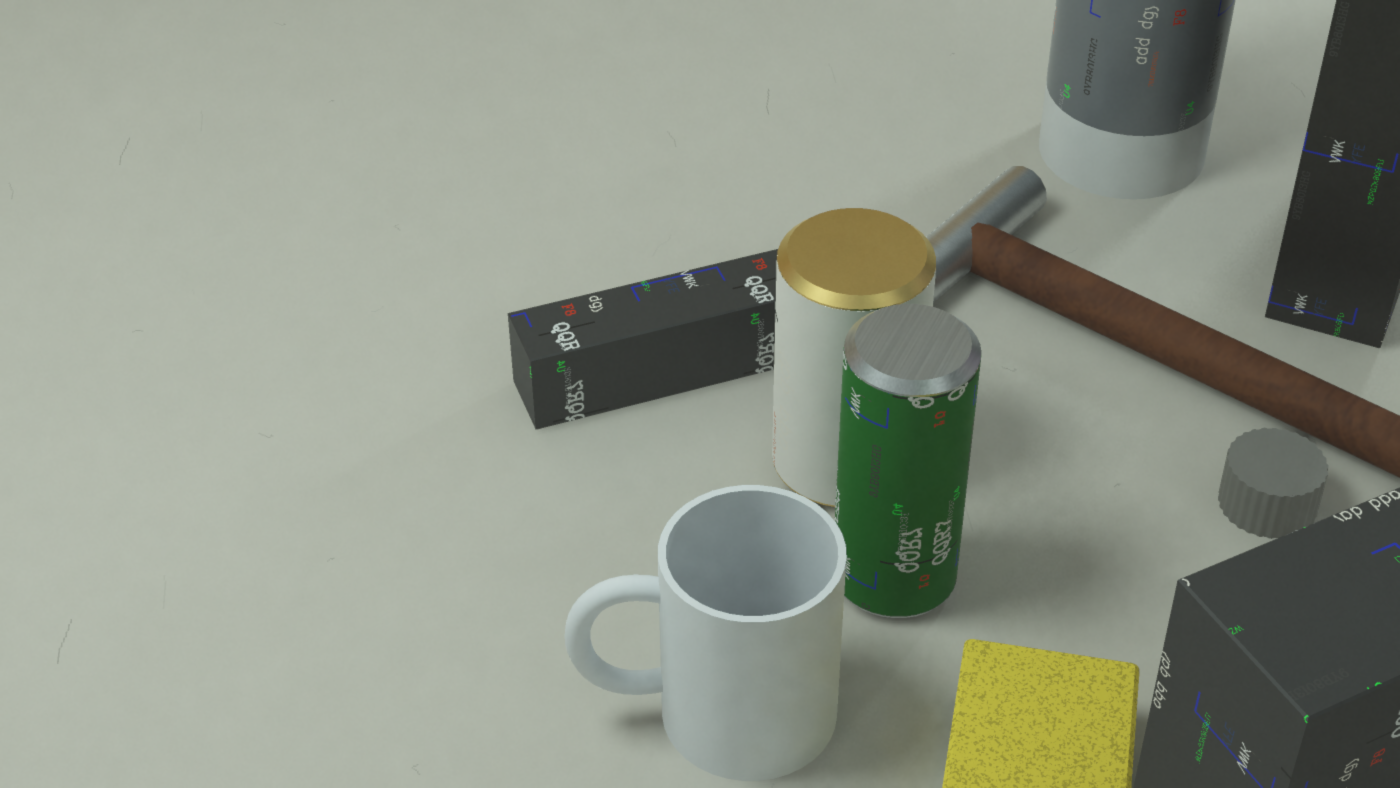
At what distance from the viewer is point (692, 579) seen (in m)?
0.84

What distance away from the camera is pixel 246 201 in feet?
3.66

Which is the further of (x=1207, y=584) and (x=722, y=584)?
(x=722, y=584)

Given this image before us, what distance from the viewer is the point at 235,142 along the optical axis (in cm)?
115.3

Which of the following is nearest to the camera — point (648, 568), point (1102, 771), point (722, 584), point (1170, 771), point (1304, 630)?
point (1304, 630)

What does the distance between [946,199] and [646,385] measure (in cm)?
21.8

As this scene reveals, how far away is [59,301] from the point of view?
1.05 meters

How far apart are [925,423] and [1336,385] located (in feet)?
0.93

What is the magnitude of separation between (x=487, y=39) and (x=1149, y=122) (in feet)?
1.26

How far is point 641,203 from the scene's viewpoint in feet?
3.65

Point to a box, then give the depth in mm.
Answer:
(645,340), 972 mm

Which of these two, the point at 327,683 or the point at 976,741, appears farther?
the point at 327,683

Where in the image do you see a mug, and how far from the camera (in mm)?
[732,664], 791 mm

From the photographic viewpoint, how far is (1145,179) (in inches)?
43.44

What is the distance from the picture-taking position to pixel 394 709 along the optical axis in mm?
864

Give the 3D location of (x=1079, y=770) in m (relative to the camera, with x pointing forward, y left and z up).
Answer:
(0.798, -0.141, -0.140)

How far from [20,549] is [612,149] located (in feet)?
1.26

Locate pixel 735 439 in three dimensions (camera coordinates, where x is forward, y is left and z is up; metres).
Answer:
(0.980, -0.016, -0.021)

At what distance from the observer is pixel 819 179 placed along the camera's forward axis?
3.693 ft
